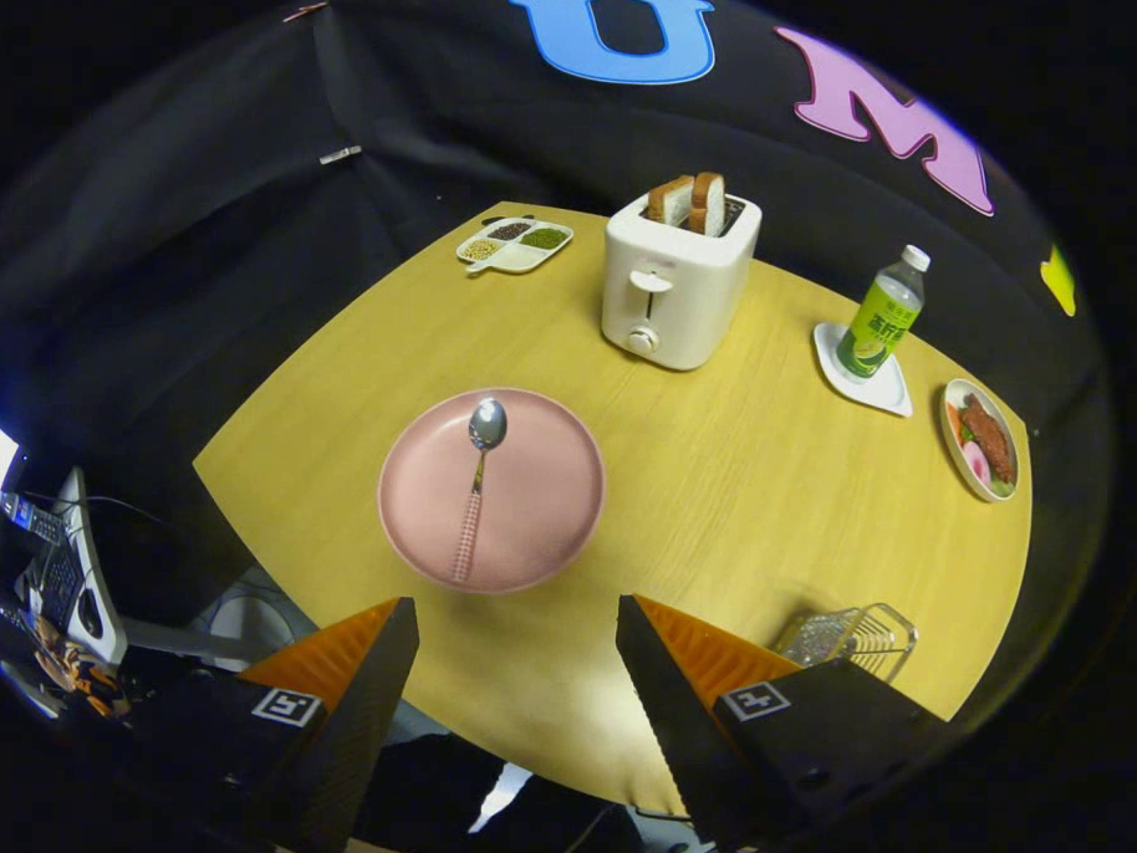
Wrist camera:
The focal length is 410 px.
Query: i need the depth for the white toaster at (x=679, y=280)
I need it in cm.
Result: It's roughly 30.2 cm from the lens.
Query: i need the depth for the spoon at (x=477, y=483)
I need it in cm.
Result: It's roughly 36.5 cm from the lens.
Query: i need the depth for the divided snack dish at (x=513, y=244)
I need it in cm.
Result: It's roughly 58.7 cm from the lens.
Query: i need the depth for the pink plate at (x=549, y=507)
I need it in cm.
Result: It's roughly 34.3 cm from the lens.
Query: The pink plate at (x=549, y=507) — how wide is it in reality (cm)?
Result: About 20.5 cm across.
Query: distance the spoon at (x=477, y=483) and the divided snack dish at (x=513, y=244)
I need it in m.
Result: Roughly 0.476 m.
